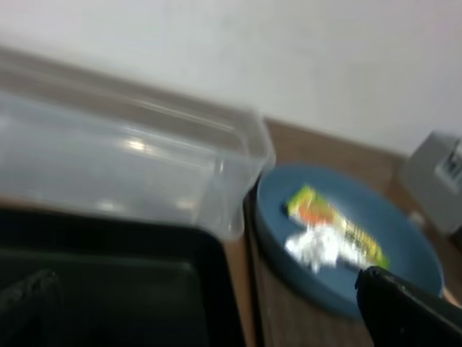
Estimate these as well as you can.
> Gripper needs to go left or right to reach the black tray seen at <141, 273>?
left
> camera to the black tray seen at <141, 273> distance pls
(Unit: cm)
~26 cm
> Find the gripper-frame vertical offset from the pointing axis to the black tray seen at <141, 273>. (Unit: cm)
12 cm down
